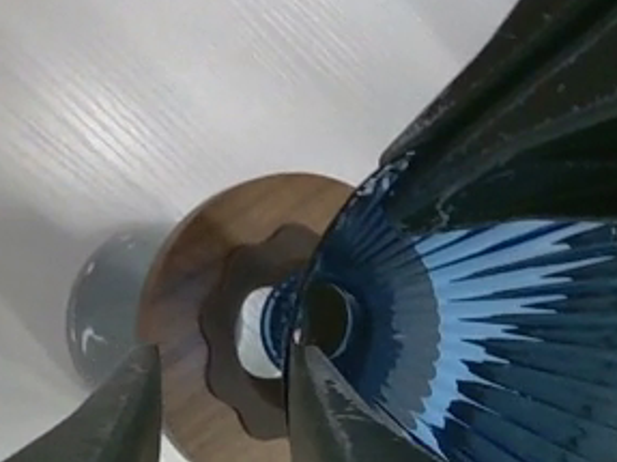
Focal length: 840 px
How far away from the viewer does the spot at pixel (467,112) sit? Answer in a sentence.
The distance between the camera and the spot at pixel (467,112) comes out to 6.4 in.
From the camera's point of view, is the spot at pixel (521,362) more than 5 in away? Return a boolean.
True
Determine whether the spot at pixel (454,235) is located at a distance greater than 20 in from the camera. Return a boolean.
False
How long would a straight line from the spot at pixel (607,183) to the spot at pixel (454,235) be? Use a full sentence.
Measured in 3D, the distance from the spot at pixel (607,183) to the spot at pixel (454,235) is 2.0 in.
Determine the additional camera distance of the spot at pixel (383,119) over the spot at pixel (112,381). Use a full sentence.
The difference in camera distance, the spot at pixel (383,119) minus the spot at pixel (112,381), is 13.0 in.
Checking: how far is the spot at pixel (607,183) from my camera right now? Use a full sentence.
The spot at pixel (607,183) is at a depth of 6.6 in.
